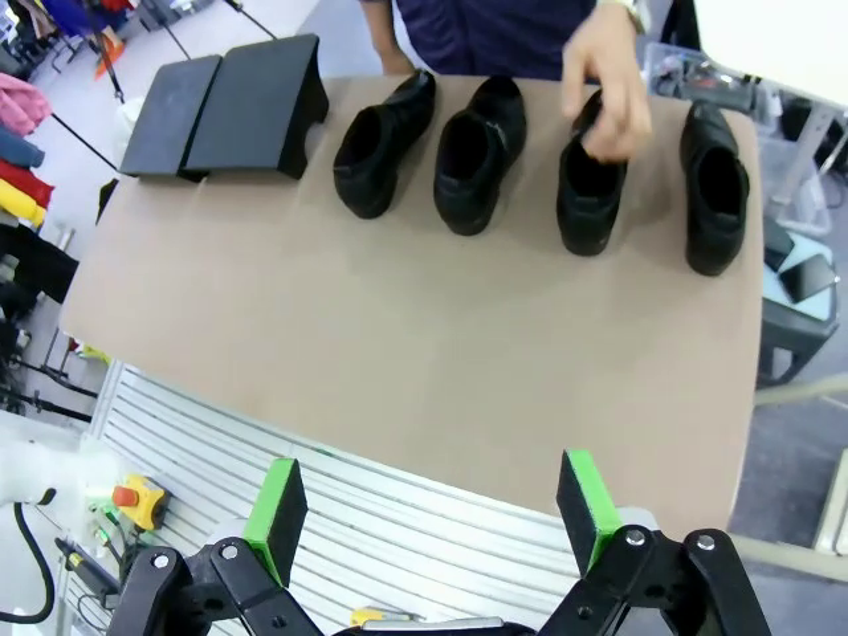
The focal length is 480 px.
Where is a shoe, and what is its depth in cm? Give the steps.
Pixel: (481, 142)
Opposite edges: (441, 137), (507, 167)
Apparent size = √((507 - 441)² + (167 - 137)²) = 72 px
Physical size ≈ 9.0 cm
Distance = focal length × physical size / apparent size = 480 × 9.0 / 72 = 60.0 cm
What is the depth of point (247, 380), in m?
0.630
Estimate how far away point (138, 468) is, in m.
0.802
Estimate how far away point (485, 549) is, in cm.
60.2
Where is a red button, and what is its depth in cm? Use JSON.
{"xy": [125, 497], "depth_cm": 68.0}
